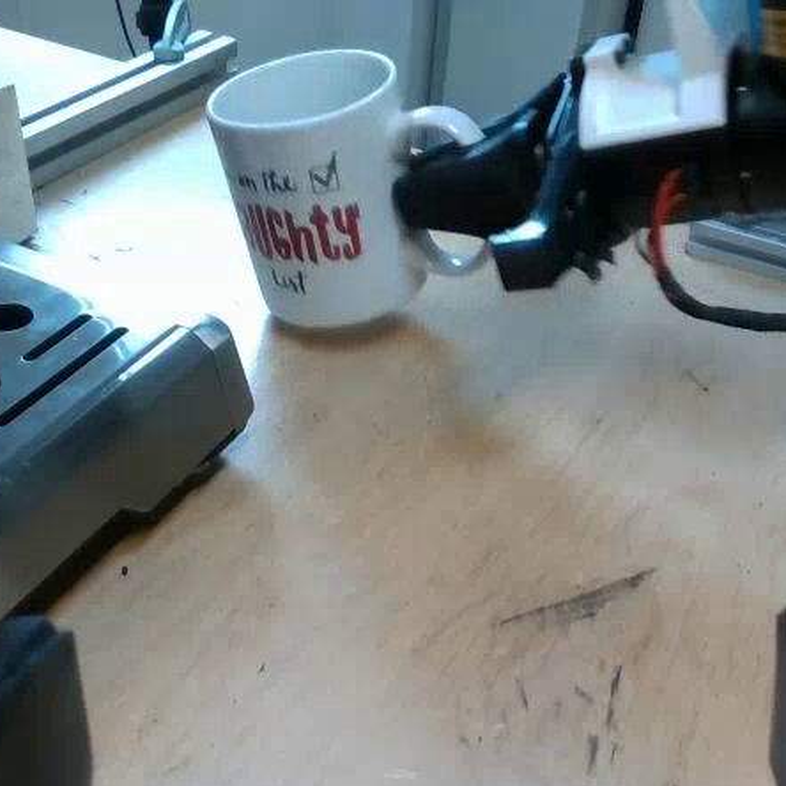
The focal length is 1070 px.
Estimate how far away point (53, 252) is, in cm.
53.7
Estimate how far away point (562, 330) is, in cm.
52.2
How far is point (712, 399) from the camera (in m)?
0.487
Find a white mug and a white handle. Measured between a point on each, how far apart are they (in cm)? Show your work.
White mug: at (310, 128), depth ≈ 41.0 cm
White handle: at (443, 119), depth ≈ 42.8 cm
Offset in the image plane ≈ 5.2 cm
Depth offset = 42.8 − 41.0 = 1.8 cm
Total distance = √(offset in the image plane² + depth offset²) = √(5.2² + 1.8²) = 5.5 cm
